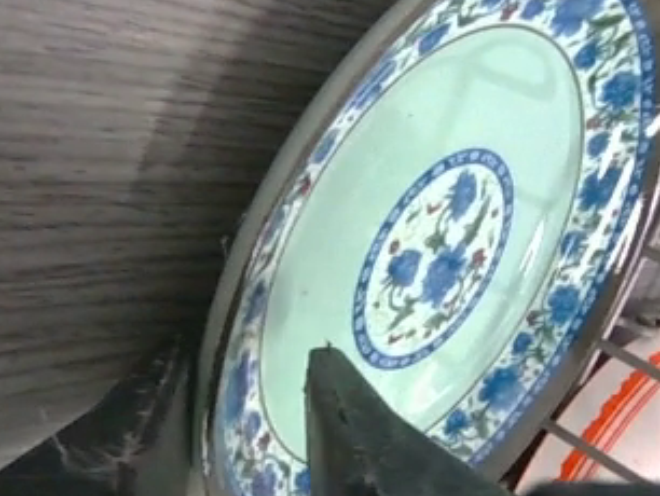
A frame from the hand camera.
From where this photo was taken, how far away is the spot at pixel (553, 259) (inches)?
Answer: ~9.0 inches
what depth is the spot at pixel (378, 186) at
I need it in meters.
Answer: ~0.164 meters
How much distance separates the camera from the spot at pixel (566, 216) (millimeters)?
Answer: ~223 millimeters
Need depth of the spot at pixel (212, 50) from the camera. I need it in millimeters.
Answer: ~125 millimeters
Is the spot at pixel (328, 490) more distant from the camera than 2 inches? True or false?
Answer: True
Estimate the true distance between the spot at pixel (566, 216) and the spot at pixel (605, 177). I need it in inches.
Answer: ~0.5 inches
